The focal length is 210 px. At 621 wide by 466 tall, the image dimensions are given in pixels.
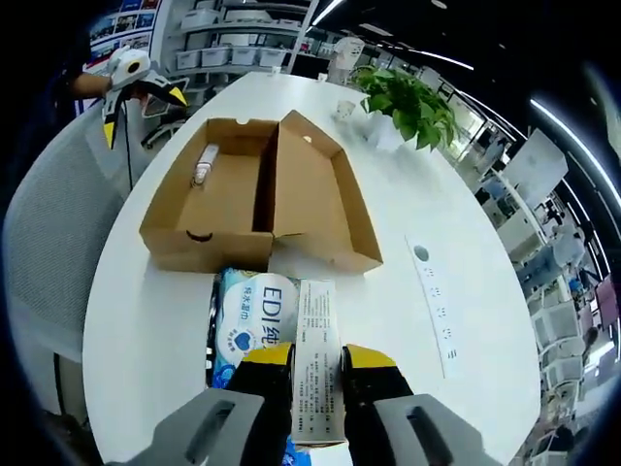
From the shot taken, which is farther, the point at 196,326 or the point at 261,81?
the point at 261,81

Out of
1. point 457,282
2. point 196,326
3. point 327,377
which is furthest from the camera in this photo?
point 457,282

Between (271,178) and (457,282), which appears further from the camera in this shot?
(457,282)

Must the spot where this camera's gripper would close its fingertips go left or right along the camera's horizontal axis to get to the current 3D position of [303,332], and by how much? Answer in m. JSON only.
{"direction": "left", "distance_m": 0.021}

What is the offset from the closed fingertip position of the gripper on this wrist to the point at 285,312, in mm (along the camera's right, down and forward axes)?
(-44, 3, 57)

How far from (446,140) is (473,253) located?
1.170 ft

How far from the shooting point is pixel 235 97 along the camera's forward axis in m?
0.615

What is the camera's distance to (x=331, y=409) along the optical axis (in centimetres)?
7.8

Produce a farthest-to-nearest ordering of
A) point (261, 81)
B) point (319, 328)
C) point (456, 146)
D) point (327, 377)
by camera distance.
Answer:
point (456, 146), point (261, 81), point (319, 328), point (327, 377)

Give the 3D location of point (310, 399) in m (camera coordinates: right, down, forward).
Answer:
(-0.005, 0.075, 0.082)

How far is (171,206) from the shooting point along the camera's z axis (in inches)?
8.94

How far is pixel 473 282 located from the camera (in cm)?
40.1

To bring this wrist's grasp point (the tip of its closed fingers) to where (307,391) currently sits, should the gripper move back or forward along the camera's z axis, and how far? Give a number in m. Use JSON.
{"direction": "back", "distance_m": 0.042}

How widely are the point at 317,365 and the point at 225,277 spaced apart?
14.0 centimetres

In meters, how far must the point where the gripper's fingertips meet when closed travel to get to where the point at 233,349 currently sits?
0.090

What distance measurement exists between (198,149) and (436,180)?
75.8 centimetres

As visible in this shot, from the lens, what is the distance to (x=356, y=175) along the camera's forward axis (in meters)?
0.474

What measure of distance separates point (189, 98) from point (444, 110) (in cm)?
254.8

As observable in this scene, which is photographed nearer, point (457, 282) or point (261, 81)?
point (457, 282)

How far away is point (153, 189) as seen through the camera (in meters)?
0.280

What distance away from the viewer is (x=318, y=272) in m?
0.295

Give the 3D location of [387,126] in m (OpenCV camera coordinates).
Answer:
(0.216, -0.394, 0.547)

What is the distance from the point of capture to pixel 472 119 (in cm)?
379.0

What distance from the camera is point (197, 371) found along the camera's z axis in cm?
17.3

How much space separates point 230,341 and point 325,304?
0.091 meters

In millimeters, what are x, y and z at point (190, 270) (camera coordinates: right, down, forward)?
(-169, 27, 229)

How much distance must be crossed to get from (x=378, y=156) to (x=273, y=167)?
0.425 m
